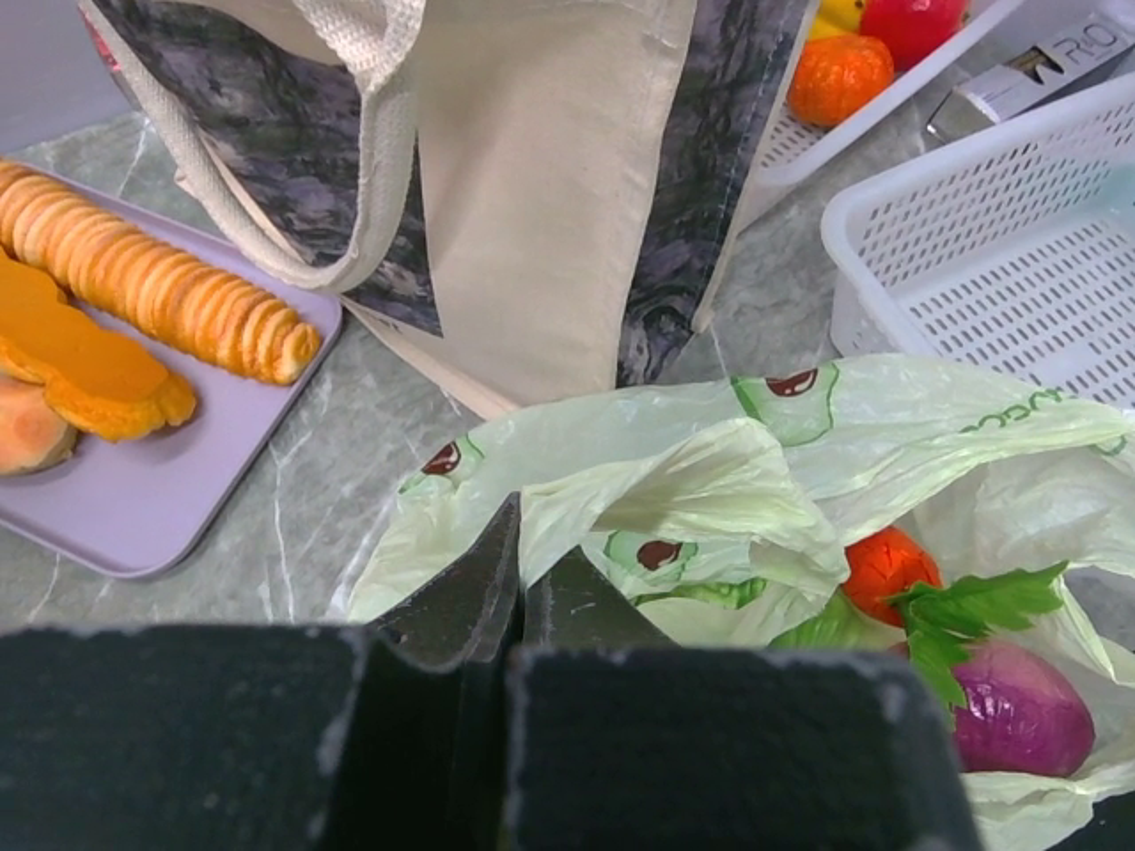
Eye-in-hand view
Would the purple bulb make it through a 80 mm-wide passage?
yep
how far away is the purple bulb from the camera in this shot
No need to be exact.
238 mm
